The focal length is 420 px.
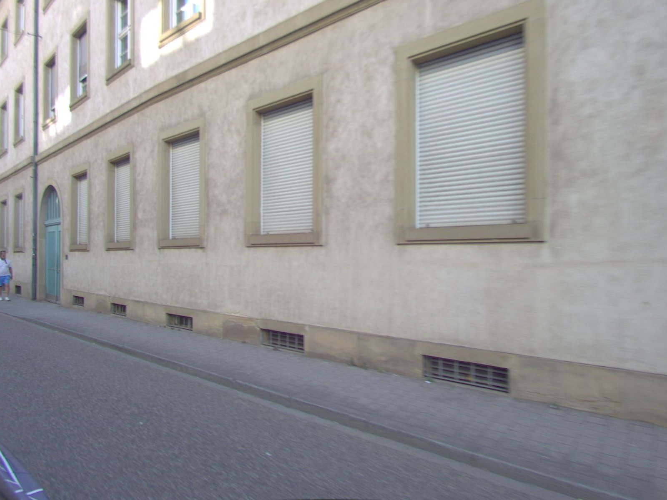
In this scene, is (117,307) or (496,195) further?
(117,307)

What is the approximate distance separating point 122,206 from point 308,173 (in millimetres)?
6339

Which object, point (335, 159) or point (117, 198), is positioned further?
point (117, 198)

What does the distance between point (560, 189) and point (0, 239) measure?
22.7 metres

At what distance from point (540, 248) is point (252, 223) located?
14.3ft

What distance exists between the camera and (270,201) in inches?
271

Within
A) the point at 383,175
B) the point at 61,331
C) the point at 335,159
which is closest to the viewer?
the point at 383,175

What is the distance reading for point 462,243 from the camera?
184 inches

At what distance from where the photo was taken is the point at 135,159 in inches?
372

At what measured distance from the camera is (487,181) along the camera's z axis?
15.3 feet

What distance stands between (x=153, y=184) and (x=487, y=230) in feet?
23.4

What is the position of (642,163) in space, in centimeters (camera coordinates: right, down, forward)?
(270, -74, 365)

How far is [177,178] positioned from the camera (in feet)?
28.5

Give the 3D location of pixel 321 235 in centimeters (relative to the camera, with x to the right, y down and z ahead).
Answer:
(-17, -20, 591)

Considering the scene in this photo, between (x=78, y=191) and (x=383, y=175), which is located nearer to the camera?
(x=383, y=175)

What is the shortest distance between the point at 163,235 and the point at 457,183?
633 cm

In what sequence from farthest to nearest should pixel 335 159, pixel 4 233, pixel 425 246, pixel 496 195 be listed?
1. pixel 4 233
2. pixel 335 159
3. pixel 425 246
4. pixel 496 195

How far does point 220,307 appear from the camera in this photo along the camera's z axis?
7365 millimetres

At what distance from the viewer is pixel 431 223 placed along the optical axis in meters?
5.08

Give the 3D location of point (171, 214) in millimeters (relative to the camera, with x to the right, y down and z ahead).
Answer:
(-3428, -728, 8789)

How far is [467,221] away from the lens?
4.81 meters

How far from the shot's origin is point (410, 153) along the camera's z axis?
5060mm

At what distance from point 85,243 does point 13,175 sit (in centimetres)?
851
